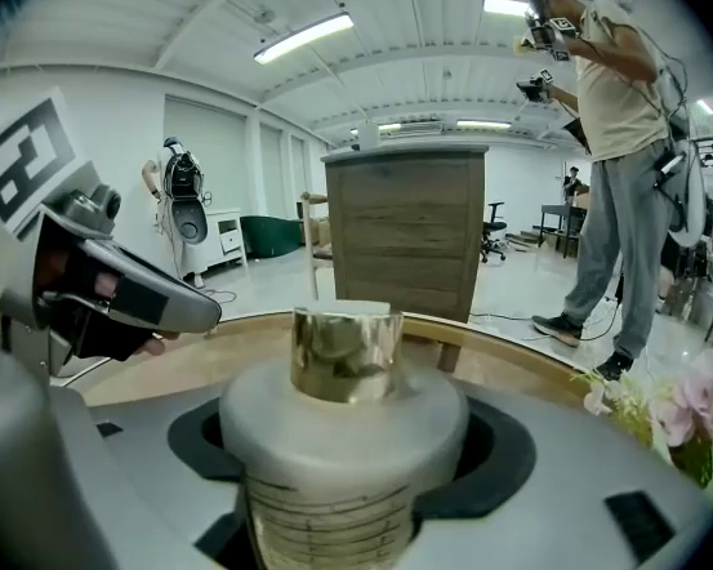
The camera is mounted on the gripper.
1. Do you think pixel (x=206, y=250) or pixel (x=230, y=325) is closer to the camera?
pixel (x=230, y=325)
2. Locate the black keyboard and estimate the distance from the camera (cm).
Not in view.
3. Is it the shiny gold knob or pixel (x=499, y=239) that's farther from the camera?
pixel (x=499, y=239)
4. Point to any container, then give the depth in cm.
(x=342, y=378), 6 cm
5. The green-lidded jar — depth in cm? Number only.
Not visible.
